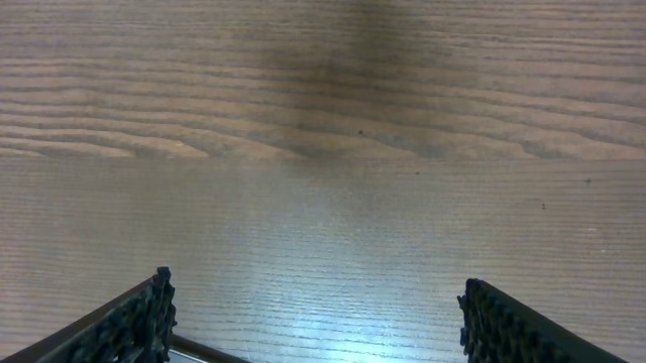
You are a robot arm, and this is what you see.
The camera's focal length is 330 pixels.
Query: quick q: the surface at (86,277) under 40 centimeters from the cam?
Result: yep
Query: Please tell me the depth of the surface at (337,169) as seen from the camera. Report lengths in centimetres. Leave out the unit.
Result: 24.9
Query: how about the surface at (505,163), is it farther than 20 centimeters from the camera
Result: yep
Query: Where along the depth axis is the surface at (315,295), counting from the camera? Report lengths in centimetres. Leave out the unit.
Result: 24.5
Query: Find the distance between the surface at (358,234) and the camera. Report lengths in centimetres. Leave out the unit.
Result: 24.6
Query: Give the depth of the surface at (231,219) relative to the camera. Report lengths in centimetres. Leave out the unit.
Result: 25.0
